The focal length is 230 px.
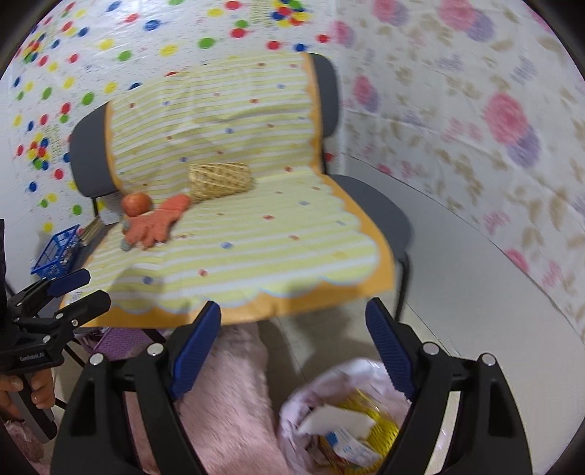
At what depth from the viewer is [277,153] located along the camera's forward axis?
54.5 centimetres

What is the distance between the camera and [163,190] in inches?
20.36

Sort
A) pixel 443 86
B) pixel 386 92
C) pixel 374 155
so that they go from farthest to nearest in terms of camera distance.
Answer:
pixel 374 155 > pixel 386 92 > pixel 443 86

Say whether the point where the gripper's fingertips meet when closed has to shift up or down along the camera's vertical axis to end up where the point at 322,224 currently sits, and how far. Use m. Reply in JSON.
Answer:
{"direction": "up", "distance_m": 0.072}

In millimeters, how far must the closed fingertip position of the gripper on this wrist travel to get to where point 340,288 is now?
161

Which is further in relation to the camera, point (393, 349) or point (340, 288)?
point (340, 288)

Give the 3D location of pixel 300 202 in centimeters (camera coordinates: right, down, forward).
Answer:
(1.7, -8.6, 43.1)

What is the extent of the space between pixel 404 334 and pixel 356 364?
1.040 feet

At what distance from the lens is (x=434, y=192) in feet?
1.651

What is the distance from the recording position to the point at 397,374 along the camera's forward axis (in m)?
0.069

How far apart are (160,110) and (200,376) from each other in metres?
0.576

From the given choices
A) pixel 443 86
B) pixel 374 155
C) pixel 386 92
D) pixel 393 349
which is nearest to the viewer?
pixel 393 349

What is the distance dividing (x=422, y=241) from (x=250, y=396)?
61.1 centimetres

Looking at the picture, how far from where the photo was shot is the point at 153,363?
61 mm

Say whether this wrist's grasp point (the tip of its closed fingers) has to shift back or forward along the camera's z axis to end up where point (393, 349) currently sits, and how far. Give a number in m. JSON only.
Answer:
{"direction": "back", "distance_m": 0.053}

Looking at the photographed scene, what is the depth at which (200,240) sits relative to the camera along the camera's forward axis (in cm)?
34.0

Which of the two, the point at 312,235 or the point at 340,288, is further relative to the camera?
the point at 312,235

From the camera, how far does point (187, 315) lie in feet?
0.859

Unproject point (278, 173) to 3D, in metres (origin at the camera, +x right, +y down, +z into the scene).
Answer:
(-0.037, -0.197, 0.581)

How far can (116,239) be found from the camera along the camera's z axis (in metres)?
0.398

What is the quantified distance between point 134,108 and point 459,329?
1.101 m

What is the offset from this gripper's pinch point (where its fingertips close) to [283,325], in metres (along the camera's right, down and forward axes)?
(-0.029, 0.230, 0.605)

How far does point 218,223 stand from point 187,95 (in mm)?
352

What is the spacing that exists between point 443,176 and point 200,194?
0.579 metres

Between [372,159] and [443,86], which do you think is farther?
[372,159]

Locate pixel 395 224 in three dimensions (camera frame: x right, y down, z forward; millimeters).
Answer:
(165, -36, 335)

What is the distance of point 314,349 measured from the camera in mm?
657
